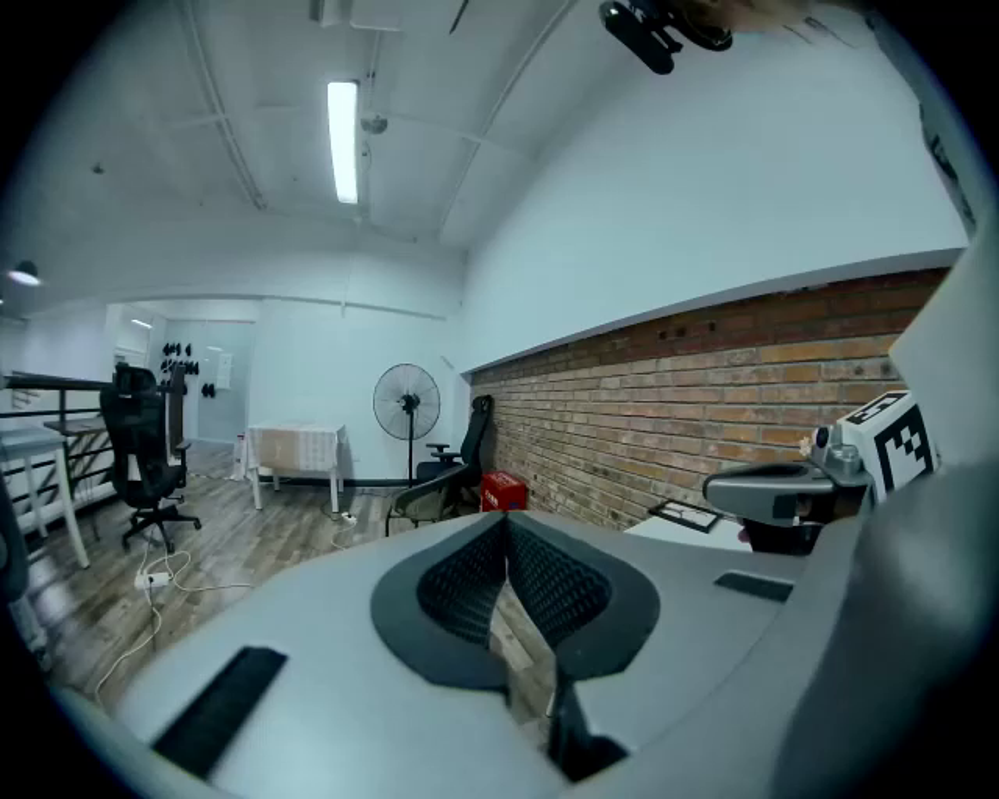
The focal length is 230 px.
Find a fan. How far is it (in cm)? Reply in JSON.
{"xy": [408, 398], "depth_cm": 227.5}
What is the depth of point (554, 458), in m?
1.318
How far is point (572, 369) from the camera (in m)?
1.260
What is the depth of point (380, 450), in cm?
247.4
